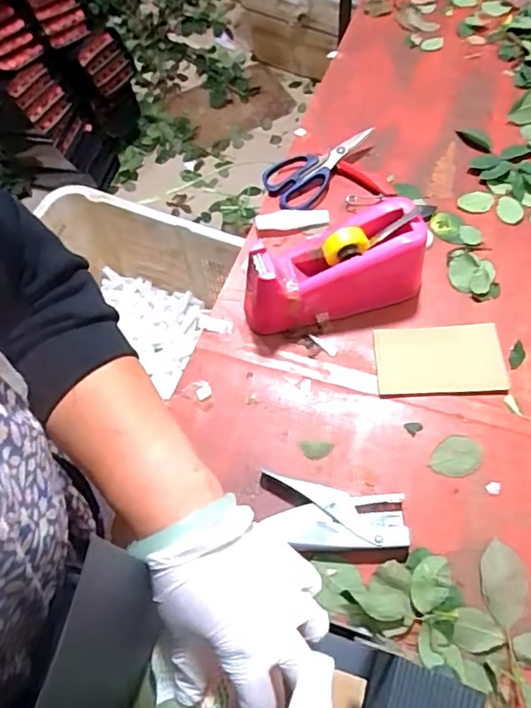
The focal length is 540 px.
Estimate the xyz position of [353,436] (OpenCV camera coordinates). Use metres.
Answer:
(0.094, 0.086, 0.566)

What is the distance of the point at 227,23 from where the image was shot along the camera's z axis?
6.671 ft

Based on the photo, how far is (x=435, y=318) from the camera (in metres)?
0.609

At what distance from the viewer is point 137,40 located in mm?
2028

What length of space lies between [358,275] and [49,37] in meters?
1.304

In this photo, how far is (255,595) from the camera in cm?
35.4

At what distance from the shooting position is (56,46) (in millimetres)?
1484

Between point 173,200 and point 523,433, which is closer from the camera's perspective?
point 523,433

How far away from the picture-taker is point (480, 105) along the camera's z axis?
2.389ft

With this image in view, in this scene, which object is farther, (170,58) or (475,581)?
(170,58)

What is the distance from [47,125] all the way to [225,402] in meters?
1.254

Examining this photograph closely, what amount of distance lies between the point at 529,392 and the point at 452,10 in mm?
688

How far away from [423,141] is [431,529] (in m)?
0.508

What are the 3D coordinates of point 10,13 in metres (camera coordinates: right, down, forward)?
(-0.628, -0.844, 1.334)

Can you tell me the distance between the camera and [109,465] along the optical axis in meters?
0.351

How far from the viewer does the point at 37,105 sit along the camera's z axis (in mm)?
1433

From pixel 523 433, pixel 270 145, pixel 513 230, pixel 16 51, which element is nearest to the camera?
pixel 523 433

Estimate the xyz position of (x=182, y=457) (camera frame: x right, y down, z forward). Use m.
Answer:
(-0.053, 0.066, 0.361)

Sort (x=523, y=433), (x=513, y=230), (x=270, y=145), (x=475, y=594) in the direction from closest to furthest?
(x=475, y=594) → (x=523, y=433) → (x=513, y=230) → (x=270, y=145)

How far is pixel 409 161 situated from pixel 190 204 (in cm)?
108.7

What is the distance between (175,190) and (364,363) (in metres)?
1.290

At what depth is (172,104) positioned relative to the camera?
1748 mm

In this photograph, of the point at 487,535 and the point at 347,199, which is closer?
the point at 487,535
